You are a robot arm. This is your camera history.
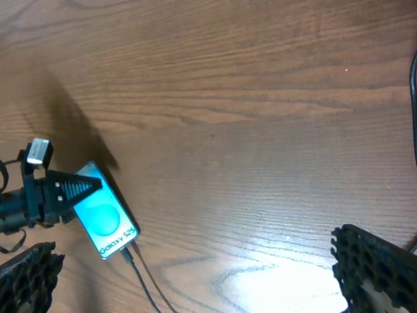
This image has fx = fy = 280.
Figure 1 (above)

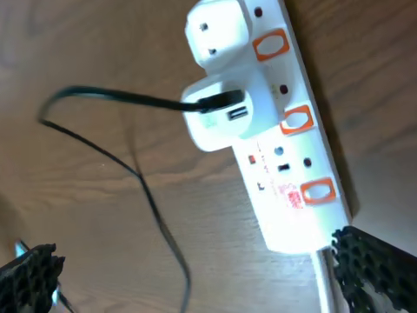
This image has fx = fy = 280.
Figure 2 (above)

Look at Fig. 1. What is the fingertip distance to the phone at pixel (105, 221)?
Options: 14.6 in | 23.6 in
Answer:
14.6 in
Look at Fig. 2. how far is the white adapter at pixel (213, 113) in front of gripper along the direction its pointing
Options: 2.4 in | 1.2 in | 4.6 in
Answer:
4.6 in
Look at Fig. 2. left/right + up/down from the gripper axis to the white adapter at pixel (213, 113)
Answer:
right: 0.7 in, up: 0.7 in
